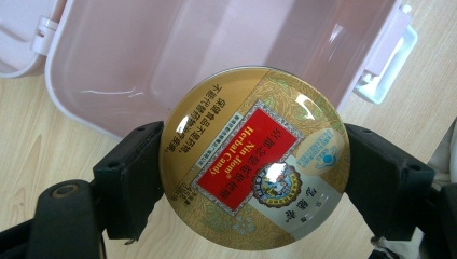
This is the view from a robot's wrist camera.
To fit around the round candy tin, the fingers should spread 6.6 cm.
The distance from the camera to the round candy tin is 8.1 cm.
